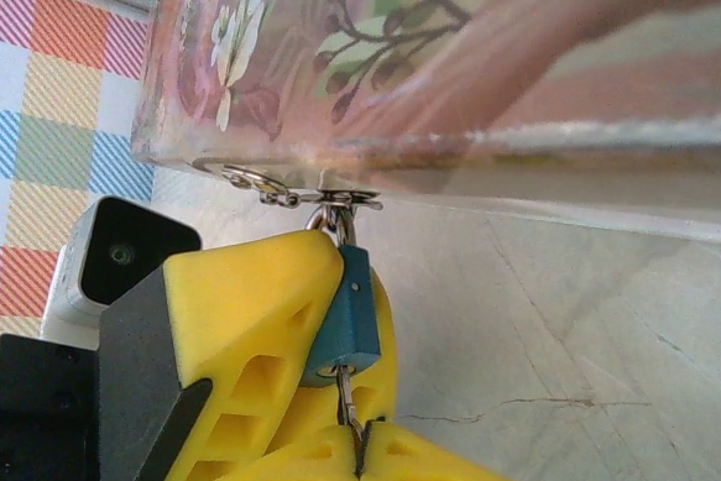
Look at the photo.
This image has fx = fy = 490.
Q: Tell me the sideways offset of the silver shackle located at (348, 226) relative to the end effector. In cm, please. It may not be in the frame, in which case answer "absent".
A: Left by 0.2 cm
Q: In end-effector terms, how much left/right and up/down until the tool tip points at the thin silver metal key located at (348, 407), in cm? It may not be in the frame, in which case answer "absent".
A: Left by 0.2 cm, then up by 0.3 cm
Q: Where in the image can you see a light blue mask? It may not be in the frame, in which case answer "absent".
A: absent
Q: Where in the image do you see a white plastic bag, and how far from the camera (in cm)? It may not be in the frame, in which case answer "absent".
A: absent
